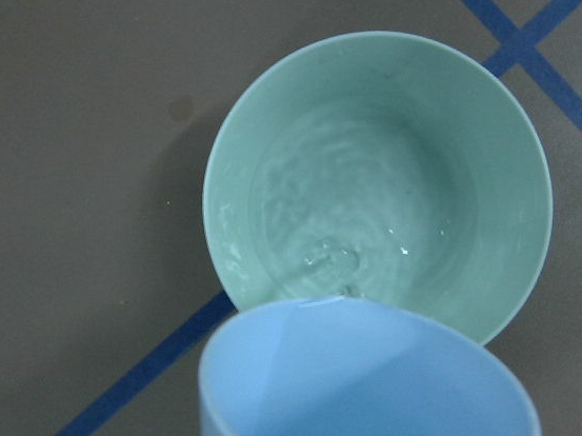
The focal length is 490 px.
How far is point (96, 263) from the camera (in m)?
0.215
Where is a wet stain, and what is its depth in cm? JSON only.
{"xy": [181, 109], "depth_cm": 21.6}
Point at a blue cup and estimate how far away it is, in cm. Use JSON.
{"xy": [338, 387], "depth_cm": 15.6}
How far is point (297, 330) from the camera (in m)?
0.152
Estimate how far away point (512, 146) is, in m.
0.175
